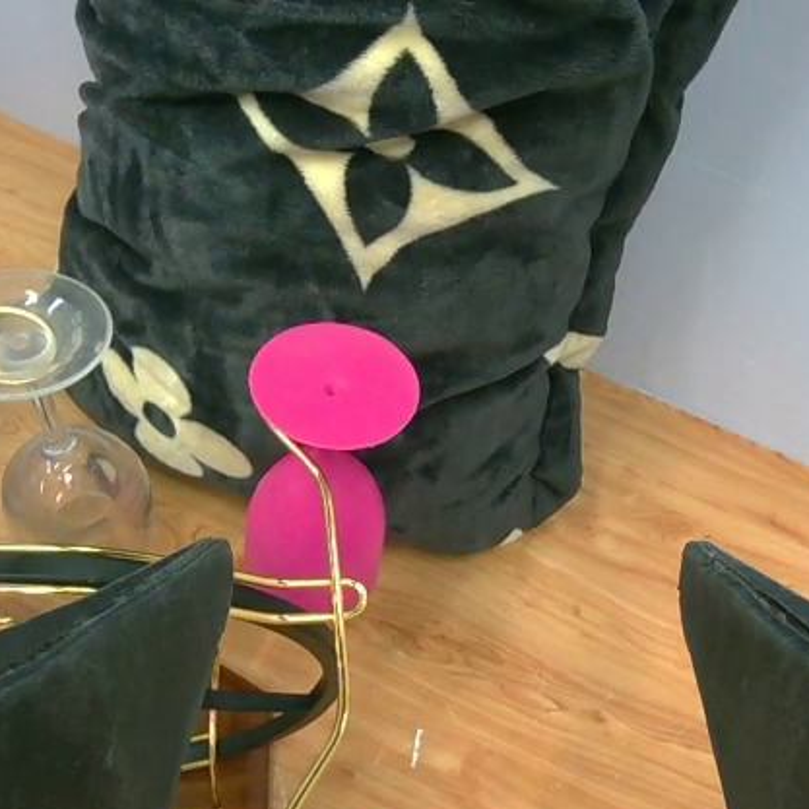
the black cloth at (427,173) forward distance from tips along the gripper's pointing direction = 25.9 cm.
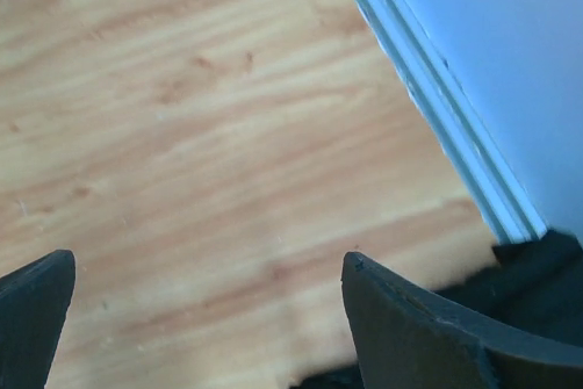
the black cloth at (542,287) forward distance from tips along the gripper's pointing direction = 4.5 cm.
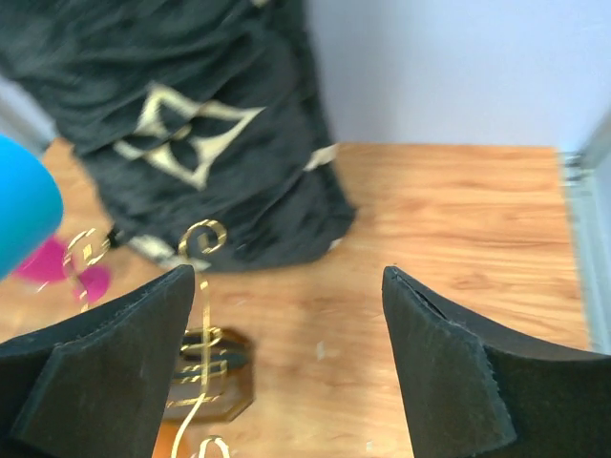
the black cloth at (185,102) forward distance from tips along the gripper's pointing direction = 24.2 cm.
